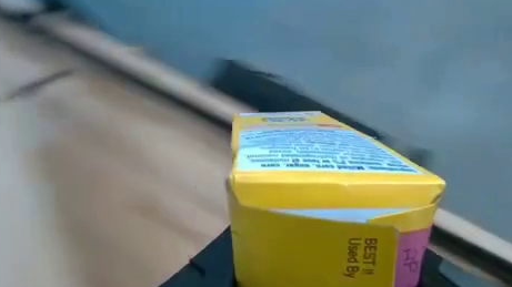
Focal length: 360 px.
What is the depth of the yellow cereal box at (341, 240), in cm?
6.8
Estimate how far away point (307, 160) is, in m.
0.076
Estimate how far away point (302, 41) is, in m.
0.784
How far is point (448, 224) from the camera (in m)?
0.402
